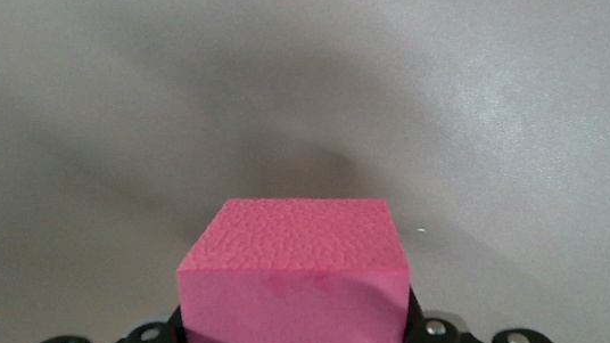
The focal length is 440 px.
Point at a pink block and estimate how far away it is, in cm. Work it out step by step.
Position in the image: (294, 286)
Edges: (180, 297), (407, 297)
Span in pixels = 407 - 180 = 227 px
Physical span ≈ 5.9 cm
Depth = focal length × physical span / span in pixels = 440 × 5.9 / 227 = 11.4 cm
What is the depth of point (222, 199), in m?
0.230
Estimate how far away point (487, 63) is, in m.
0.207
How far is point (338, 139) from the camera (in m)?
0.219
